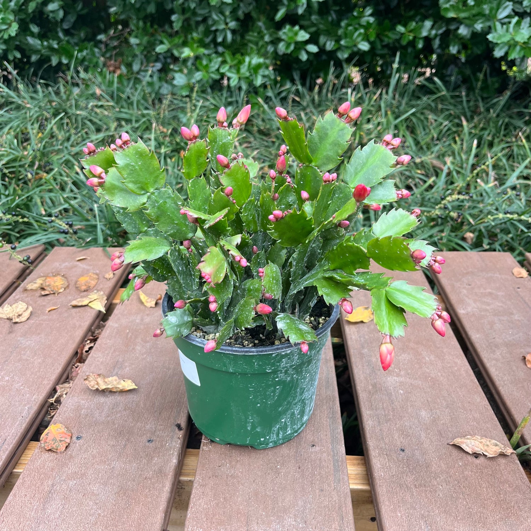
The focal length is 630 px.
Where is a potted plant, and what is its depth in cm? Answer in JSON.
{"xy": [264, 262], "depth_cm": 54.7}
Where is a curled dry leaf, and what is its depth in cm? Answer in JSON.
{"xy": [482, 446], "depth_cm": 60.9}
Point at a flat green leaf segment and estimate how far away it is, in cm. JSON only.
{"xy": [329, 141], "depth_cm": 52.8}
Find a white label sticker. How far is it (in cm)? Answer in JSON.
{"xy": [189, 369], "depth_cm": 58.4}
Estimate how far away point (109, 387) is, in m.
0.661
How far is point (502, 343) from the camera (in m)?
0.738
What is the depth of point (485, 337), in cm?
74.6
